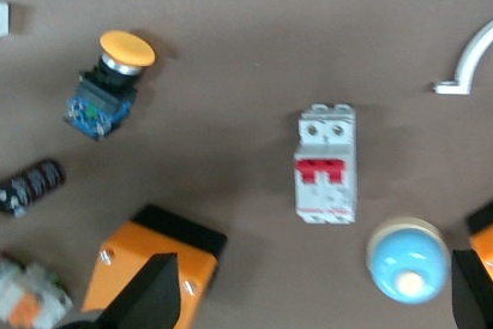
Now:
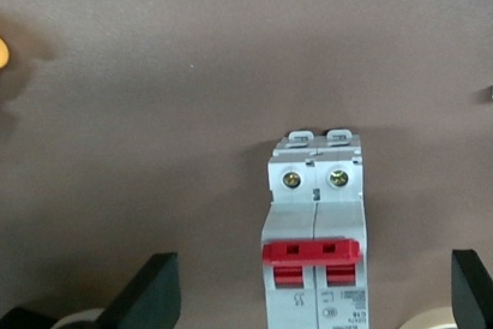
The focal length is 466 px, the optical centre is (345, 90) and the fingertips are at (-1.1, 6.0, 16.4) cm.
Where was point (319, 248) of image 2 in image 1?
[324, 163]
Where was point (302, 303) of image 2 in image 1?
[314, 192]
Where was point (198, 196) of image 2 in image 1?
[257, 141]
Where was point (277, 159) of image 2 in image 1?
[304, 118]
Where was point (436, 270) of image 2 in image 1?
[401, 194]
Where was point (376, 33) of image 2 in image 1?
[365, 47]
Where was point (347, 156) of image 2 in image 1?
[343, 119]
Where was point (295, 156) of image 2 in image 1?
[315, 118]
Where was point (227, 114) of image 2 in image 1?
[276, 93]
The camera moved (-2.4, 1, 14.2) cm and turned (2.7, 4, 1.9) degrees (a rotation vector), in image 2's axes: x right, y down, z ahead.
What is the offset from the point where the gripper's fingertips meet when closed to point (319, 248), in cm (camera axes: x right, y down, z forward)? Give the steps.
Match in image 1: (324, 163)
Lens distortion: small
Corrected for the turn = (324, 163) rotated by (-2.7, -4, -1.9) degrees = (294, 187)
Disparity in y = 187 - 248 = -61 px
Pixels from centre = 187 - 90 = 97 px
Depth = (focal length * move down - pixels from centre * move ahead) / disparity = (466 * 1 - 97 * 14.2) / (-61) = (466 - 1377.4) / (-61) = -911.4 / (-61) = 14.9 cm
Right of the camera = (x - centre x) * depth / focal length = (319 - 345) * 14.9 / 466 = -0.8 cm
Down from the camera = (y - centre y) * depth / focal length = (248 - 90) * 14.9 / 466 = 5.1 cm
From the fingertips = (right, down, depth) - fingertips = (-0.8, 5.1, 14.9) - (-1.1, 6.0, 16.4) = (0.3, -0.9, -1.5) cm
Is that point where the fingertips would close? maybe
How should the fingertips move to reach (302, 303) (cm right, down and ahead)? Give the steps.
Match in image 1: (314, 192)
Lens distortion: small
Corrected for the turn = (314, 192) rotated by (-2.7, -4, -1.9) degrees = (284, 218)
Disparity in y = 218 - 303 = -85 px
Pixels from centre = 218 - 90 = 128 px
Depth = (focal length * move down - pixels from centre * move ahead) / disparity = (466 * 1 - 128 * 14.2) / (-85) = (466 - 1817.6) / (-85) = -1351.6 / (-85) = 15.9 cm
Right of the camera = (x - centre x) * depth / focal length = (302 - 345) * 15.9 / 466 = -1.5 cm
Down from the camera = (y - centre y) * depth / focal length = (303 - 90) * 15.9 / 466 = 7.3 cm
From the fingertips = (right, down, depth) - fingertips = (-1.5, 7.3, 15.9) - (-1.1, 6.0, 16.4) = (-0.4, 1.3, -0.5) cm
Is that point where the fingertips would close? maybe
